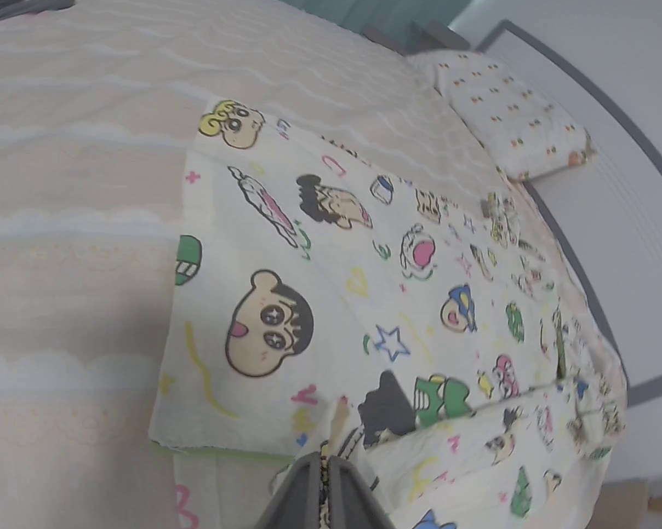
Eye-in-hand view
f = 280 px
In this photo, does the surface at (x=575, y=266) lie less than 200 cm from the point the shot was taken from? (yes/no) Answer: yes
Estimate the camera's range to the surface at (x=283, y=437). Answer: I'd say 10 cm.
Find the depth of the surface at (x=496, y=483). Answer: Roughly 14 cm.
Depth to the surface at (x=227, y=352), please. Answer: 11 cm.
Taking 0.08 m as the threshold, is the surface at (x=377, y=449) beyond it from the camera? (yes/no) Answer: yes
